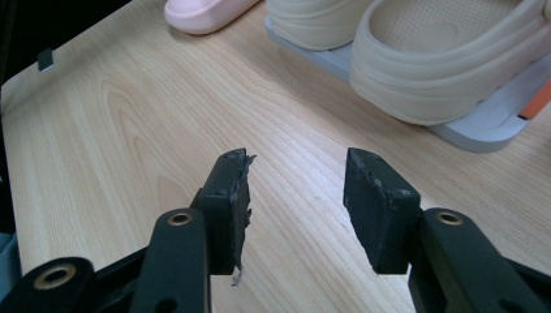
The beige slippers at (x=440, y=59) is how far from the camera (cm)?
14.8 cm.

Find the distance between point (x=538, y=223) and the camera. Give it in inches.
6.0 in.

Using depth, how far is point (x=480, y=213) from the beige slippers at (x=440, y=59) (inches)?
3.6 in.

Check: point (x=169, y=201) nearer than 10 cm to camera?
No.

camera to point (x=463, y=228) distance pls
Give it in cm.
6.6 cm.

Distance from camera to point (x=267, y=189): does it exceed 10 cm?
Yes.

